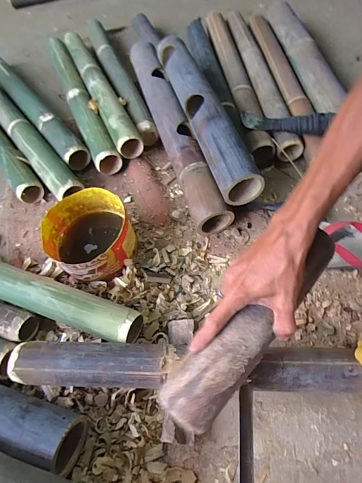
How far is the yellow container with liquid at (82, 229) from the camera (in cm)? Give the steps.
Edge pixels: (40, 236), (136, 236)
True size ≈ 17.7 cm
Apparent size = 136 - 40 = 96 px
Focal length ≈ 290 px
Distance from the camera = focal length * true size / apparent size = 290 * 17.7 / 96 = 53.5 cm
